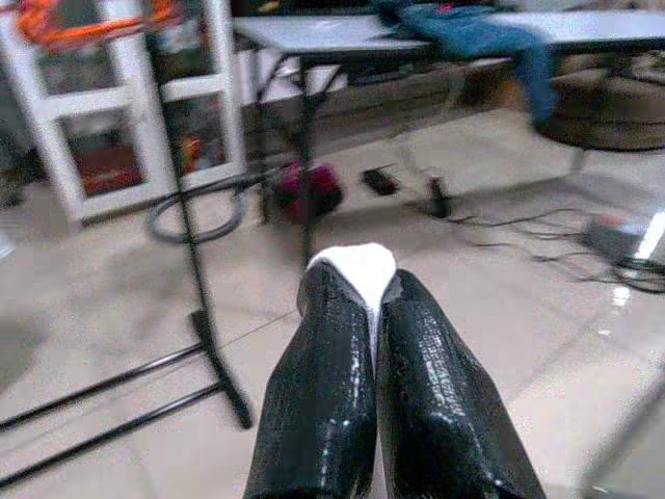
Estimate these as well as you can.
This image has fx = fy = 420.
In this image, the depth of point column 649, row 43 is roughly 94 centimeters.
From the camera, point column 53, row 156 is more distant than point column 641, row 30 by 33 centimeters.
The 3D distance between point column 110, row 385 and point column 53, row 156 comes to 79 centimeters.
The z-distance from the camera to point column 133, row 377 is 94 centimeters.
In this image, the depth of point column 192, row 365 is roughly 97 centimeters.
